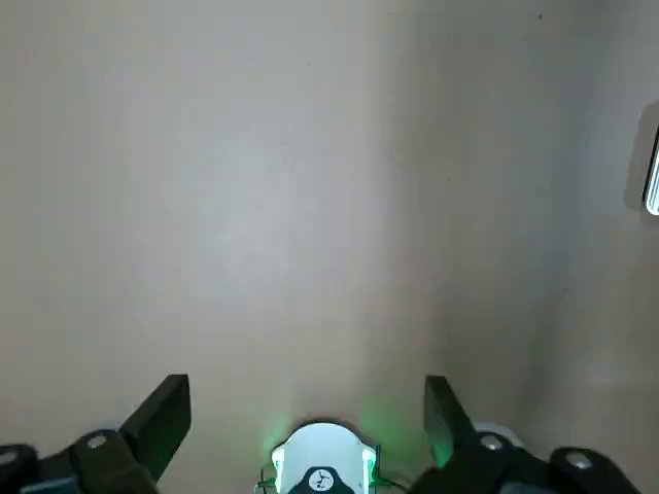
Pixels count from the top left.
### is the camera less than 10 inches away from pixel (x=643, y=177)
No

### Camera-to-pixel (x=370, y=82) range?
The camera is 21.0 inches from pixel (x=370, y=82).

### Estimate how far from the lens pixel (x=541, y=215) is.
Roughly 23.1 inches from the viewpoint.

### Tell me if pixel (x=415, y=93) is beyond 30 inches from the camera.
No

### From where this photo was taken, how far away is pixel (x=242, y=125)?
21.7 inches or so.

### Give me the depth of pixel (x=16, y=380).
It's about 27.3 inches away.

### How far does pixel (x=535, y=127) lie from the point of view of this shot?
Estimated at 21.6 inches.

